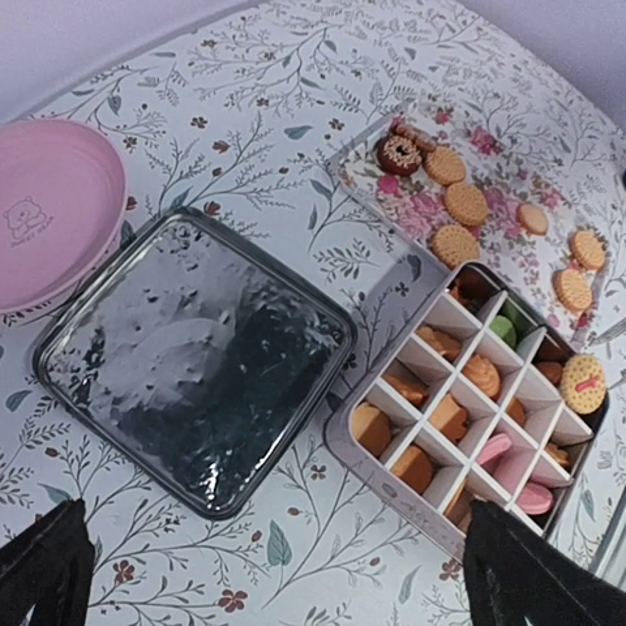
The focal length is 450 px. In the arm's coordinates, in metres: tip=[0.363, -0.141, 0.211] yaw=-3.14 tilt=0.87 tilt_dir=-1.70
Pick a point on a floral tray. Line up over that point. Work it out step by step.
Floral tray: pixel (524, 260)
Spot straight below the gripper: (232, 504)
Gap right in the image ≈ 0.282 m
Gap up in the image ≈ 0.215 m
Image right, in the arm's axes = (cos(yaw), sin(yaw)) = (cos(-3.14), sin(-3.14)) = (-1.000, -0.002)
Image up, in the arm's axes = (-sin(yaw), cos(yaw)) = (0.002, -1.000)
Move = gap right × image right + gap up × image up = 0.282 × (-1.000, -0.002) + 0.215 × (0.002, -1.000) = (-0.282, -0.216) m
Goal = tip + move = (0.363, -0.141) + (-0.282, -0.216) = (0.081, -0.357) m
Distance to move = √((-0.282)² + (-0.216)²) = 0.355 m
Lined up already (within 0.02 m)? 0.355 ≥ 0.02, so no
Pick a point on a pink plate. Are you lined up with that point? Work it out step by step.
Pink plate: pixel (17, 218)
Spot straight below the gripper: (232, 504)
Gap right in the image ≈ -0.198 m
Gap up in the image ≈ 0.214 m
Image right, in the arm's axes = (cos(yaw), sin(yaw)) = (cos(-3.14), sin(-3.14)) = (-1.000, -0.002)
Image up, in the arm's axes = (-sin(yaw), cos(yaw)) = (0.002, -1.000)
Move = gap right × image right + gap up × image up = -0.198 × (-1.000, -0.002) + 0.214 × (0.002, -1.000) = (0.198, -0.214) m
Goal = tip + move = (0.363, -0.141) + (0.198, -0.214) = (0.561, -0.355) m
Distance to move = √(0.198² + (-0.214)²) = 0.292 m
Lined up (within 0.02 m)? 0.292 ≥ 0.02, so no
